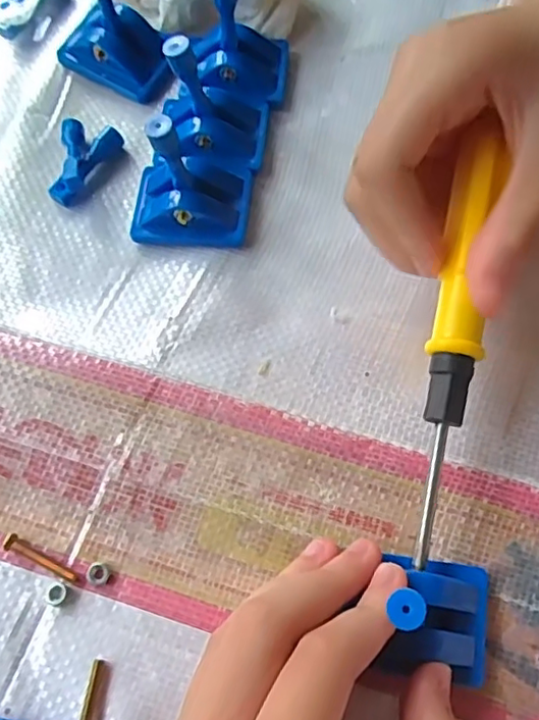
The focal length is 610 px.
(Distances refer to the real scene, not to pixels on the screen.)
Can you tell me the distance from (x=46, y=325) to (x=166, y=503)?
0.082 m

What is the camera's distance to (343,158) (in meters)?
0.259

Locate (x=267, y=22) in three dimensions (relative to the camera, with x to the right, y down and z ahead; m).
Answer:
(-0.001, -0.146, 0.275)

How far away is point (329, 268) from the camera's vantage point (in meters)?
0.235

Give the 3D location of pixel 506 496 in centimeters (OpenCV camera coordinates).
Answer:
(7.8, 4.5, 19.6)

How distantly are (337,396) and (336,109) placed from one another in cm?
12.9

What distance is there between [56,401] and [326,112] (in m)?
0.162

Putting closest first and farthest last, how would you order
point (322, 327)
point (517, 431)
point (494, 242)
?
1. point (494, 242)
2. point (517, 431)
3. point (322, 327)

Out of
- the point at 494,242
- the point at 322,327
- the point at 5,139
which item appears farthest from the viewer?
the point at 5,139

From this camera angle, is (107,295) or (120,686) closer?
(120,686)

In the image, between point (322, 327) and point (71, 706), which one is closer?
point (71, 706)

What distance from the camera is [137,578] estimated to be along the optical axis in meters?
0.195

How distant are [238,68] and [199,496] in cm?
17.2

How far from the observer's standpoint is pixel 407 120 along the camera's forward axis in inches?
7.04

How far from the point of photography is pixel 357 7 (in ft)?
0.939

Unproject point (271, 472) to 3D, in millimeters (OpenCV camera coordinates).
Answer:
(1, 38, 205)

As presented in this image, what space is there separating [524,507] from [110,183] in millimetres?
199

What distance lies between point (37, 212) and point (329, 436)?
147 millimetres

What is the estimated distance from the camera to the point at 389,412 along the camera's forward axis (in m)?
0.211

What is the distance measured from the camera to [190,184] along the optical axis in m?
0.229

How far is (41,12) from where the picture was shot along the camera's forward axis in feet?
0.956

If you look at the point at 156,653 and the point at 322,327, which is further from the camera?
the point at 322,327

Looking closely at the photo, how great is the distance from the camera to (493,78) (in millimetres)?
174
